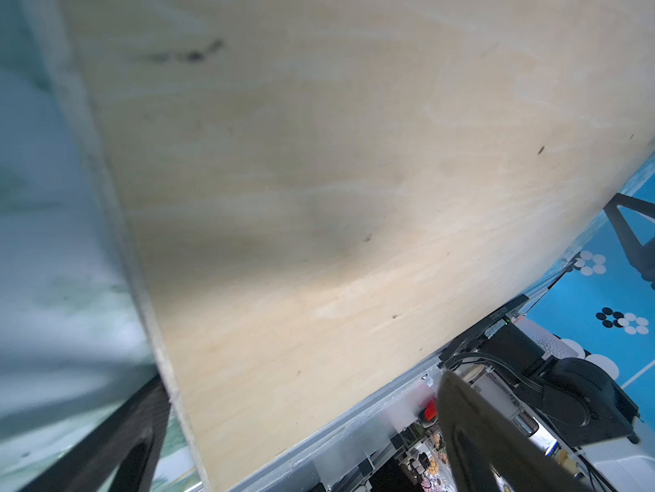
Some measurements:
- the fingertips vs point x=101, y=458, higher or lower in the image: higher
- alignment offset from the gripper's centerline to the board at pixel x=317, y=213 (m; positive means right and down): 0.005, -0.058
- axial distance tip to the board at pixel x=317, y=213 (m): 0.006
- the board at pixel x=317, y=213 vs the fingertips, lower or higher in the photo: higher
